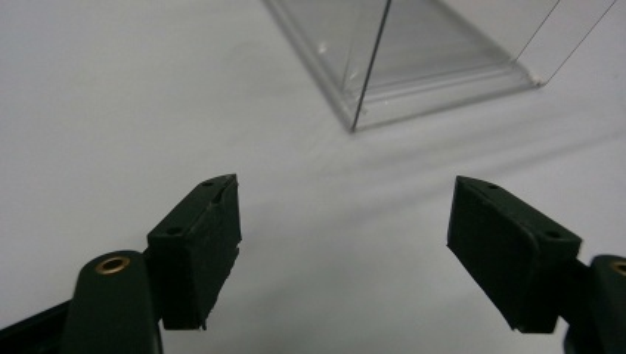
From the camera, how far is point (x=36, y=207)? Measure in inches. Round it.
approx. 5 inches
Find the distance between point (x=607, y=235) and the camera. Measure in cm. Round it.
approx. 16 centimeters
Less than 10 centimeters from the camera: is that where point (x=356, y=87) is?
no
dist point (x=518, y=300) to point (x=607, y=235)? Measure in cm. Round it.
approx. 13 centimeters
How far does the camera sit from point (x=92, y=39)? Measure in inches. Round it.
approx. 8 inches
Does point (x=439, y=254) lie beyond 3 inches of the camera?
yes
